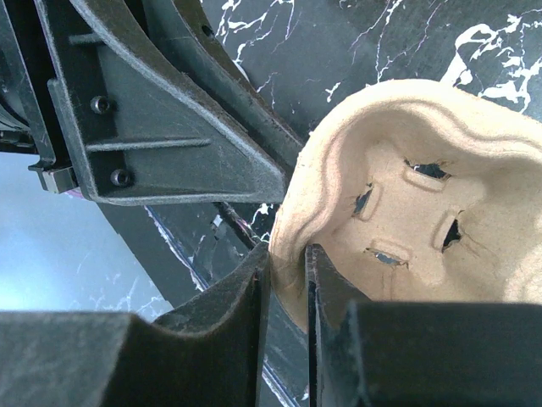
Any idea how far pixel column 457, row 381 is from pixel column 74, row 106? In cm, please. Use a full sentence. distance from pixel column 457, row 381 to pixel column 74, row 106 is roughly 15.4 centimetres
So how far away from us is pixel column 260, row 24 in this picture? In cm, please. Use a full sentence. The distance between the lens and pixel column 260, row 24 is 30.9 centimetres.
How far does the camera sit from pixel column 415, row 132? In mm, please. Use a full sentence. From the lens, pixel column 415, row 132 is about 127 millimetres away.
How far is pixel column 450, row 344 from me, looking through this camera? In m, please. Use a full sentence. The range from the camera to pixel column 450, row 344 is 0.030 metres.
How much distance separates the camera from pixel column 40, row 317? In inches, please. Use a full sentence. Pixel column 40, row 317 lies at roughly 1.4 inches from the camera.
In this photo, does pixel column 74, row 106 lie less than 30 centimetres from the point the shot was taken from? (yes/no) Yes.
